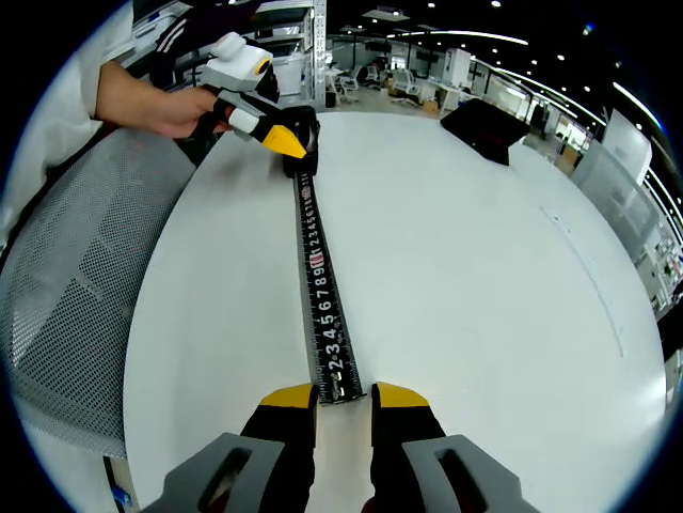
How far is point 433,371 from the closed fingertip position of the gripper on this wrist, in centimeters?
5.8

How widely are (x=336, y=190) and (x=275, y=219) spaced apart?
0.080m

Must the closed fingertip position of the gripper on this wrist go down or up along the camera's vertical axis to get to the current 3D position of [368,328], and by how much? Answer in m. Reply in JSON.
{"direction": "up", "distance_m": 0.022}

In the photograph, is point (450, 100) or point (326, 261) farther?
point (450, 100)

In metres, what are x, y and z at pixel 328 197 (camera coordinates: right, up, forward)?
(-0.018, 0.084, 0.243)

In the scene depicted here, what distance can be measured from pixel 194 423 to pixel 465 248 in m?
0.276

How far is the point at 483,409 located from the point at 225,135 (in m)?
0.641

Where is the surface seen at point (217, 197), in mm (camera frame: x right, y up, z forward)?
(-165, 97, 249)

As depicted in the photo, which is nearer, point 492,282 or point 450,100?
point 492,282

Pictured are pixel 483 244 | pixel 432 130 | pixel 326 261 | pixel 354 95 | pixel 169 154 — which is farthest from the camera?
pixel 354 95

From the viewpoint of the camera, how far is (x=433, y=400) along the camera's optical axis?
12.3 cm

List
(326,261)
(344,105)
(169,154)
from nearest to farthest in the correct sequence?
(326,261) → (169,154) → (344,105)

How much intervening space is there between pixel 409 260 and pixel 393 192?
0.104 meters

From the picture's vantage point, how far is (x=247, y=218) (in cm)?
22.1

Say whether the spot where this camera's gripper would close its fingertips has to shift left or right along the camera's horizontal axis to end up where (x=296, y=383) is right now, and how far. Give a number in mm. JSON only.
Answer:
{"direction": "left", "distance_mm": 34}

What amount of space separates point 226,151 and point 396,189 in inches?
12.94

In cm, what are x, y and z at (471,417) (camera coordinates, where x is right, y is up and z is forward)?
(8.7, -9.9, 11.3)

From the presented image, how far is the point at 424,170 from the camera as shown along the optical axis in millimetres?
296

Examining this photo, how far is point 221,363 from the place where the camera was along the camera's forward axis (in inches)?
5.14

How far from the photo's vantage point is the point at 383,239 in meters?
0.205

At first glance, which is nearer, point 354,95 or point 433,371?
point 433,371

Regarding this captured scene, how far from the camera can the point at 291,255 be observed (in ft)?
0.628

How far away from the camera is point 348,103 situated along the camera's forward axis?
2.956m

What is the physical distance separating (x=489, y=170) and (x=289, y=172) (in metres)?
0.353

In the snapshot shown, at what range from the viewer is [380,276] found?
181 millimetres

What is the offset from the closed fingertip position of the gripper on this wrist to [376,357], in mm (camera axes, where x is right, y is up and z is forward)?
(17, 5, 16)

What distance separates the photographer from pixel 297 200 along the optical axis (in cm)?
23.3
